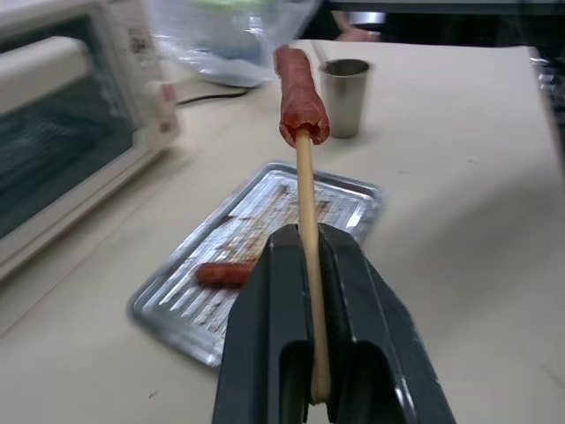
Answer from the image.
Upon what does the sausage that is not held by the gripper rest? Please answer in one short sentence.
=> The sausage rests on a ridged tray.
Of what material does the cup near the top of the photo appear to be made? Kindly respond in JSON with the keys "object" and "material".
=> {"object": "cup", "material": "metal"}
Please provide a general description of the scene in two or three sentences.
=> A dark gripper holds a stick with a reddish sausage at its far end above a pale work surface. Behind it lies a ridged tray bearing another sausage, with a cup farther back. A white appliance resembling a toaster oven stands to the left, and a translucent bag with something green inside is near the top.
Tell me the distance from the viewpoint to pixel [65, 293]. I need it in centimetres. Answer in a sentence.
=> Seen from the camera, pixel [65, 293] lies at a depth of 30.3 cm.
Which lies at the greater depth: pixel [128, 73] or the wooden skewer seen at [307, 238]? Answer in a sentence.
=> Comparing pixel [128, 73] with the wooden skewer seen at [307, 238], the object at greater depth is pixel [128, 73].
